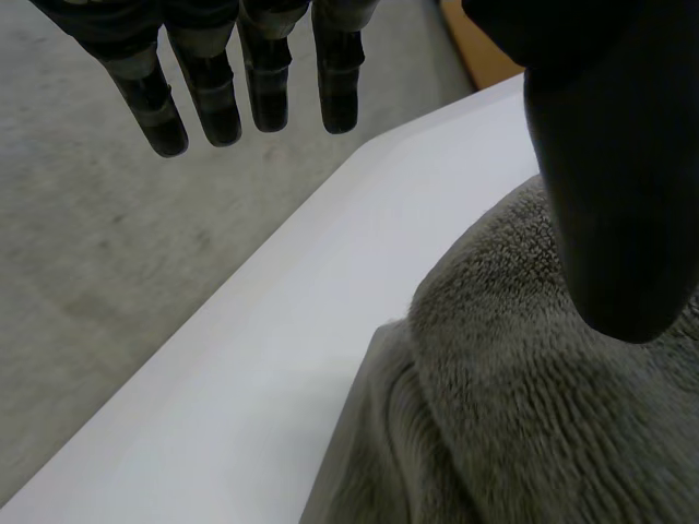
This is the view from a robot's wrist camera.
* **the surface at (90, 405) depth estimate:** 53.0 cm.
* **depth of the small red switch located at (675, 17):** Can't see any small red switch.
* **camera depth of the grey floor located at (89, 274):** 54.7 cm.
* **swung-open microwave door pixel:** Can't see any swung-open microwave door.
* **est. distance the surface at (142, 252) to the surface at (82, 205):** 9.4 cm.
